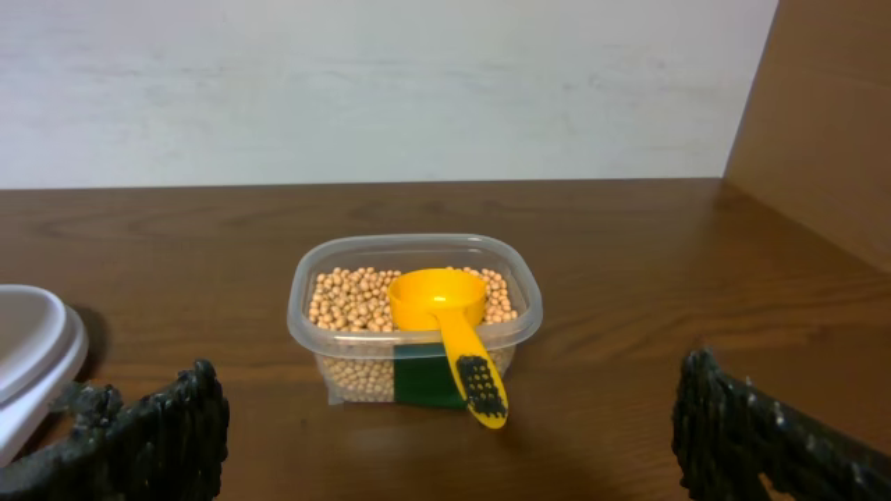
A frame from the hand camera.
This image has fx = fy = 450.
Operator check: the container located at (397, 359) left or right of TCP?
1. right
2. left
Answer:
2
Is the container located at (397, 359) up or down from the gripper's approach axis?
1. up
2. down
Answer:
2
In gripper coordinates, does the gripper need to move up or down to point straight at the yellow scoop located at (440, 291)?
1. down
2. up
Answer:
1
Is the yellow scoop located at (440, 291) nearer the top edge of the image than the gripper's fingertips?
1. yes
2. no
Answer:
1
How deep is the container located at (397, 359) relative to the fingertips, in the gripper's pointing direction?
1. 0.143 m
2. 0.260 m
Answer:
1
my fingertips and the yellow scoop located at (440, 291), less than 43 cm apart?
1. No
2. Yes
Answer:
2
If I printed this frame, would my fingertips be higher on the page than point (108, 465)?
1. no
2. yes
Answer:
2
